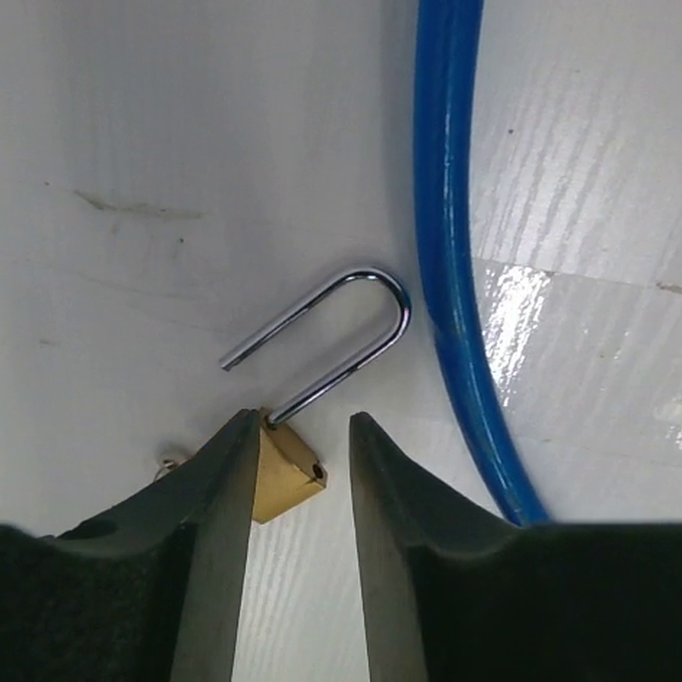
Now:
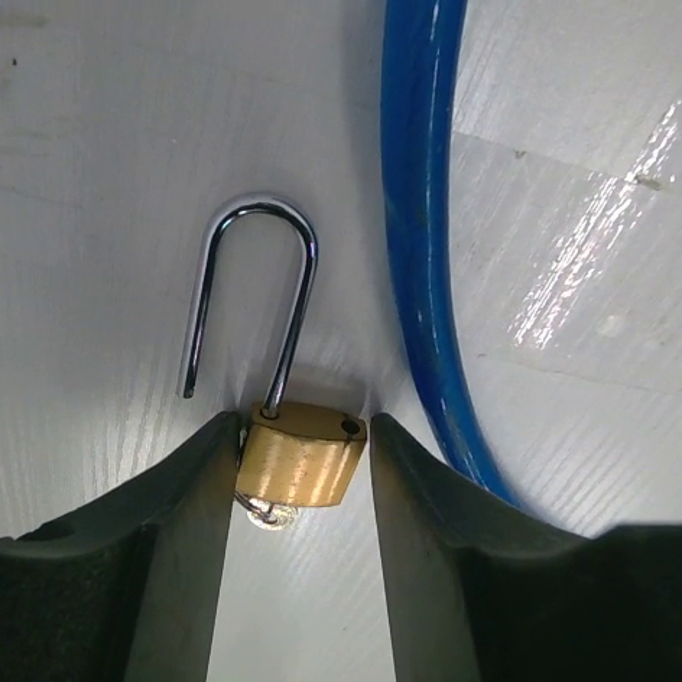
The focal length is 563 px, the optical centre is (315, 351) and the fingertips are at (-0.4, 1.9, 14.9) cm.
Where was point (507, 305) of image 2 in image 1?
[564, 396]
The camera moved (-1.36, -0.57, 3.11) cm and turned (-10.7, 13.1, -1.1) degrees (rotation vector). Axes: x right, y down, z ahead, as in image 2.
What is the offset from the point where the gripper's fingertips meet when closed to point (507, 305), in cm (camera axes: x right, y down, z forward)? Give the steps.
Same point in image 1: (564, 396)
Lens distortion: small
Corrected for the turn = (564, 396) rotated by (10.7, -13.1, 1.1) degrees = (422, 294)
Shift in x = 422 − 507 = -85 px
Pixels from centre = 422 − 315 = 107 px
Depth = (focal length × move right − pixels from centre × move ahead) ÷ shift = (563 × (-1.36) − 107 × 3.11) ÷ (-85) = (-765.68 − 332.77) ÷ (-85) = -1098.45 ÷ (-85) = 12.9 cm
Right of the camera = (x − centre x) × depth ÷ focal length = (507 − 315) × 12.9 ÷ 563 = 4.4 cm
Down from the camera = (y − centre y) × depth ÷ focal length = (305 − 351) × 12.9 ÷ 563 = -1.1 cm
From the fingertips = (right, down, depth) − fingertips = (4.4, -1.1, 12.9) − (-0.4, 1.9, 14.9) = (4.8, -3.0, -2.0) cm
Would the fingertips close on that exact spot? no
